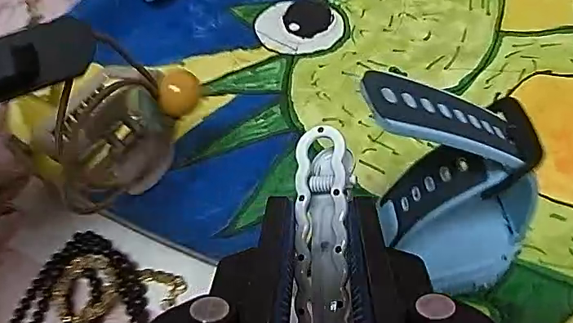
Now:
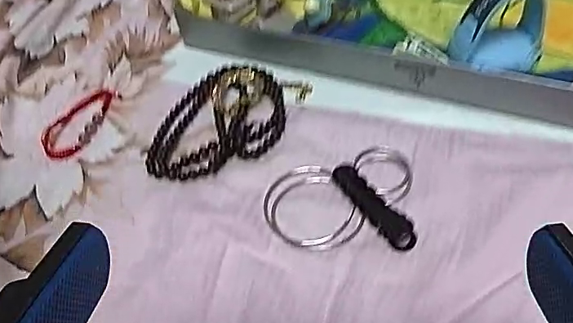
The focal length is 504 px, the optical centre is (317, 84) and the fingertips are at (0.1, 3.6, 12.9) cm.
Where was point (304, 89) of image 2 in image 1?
[176, 285]
